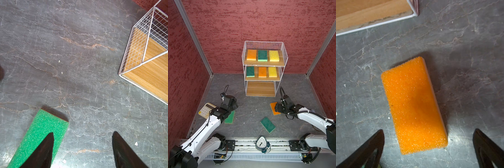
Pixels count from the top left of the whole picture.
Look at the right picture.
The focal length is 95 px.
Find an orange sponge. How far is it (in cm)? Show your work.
Position in the image: (413, 104)
Edge pixels: (391, 112), (436, 100)
Span in the image = √((436 - 391)² + (112 - 100)²) = 47 px
True span ≈ 6.8 cm
Distance = focal length · true span / span in the image = 95 · 6.8 / 47 = 13.7 cm
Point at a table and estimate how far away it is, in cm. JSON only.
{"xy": [498, 58], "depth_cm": 12.3}
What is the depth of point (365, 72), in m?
0.175
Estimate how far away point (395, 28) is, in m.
0.161
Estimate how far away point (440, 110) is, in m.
0.141
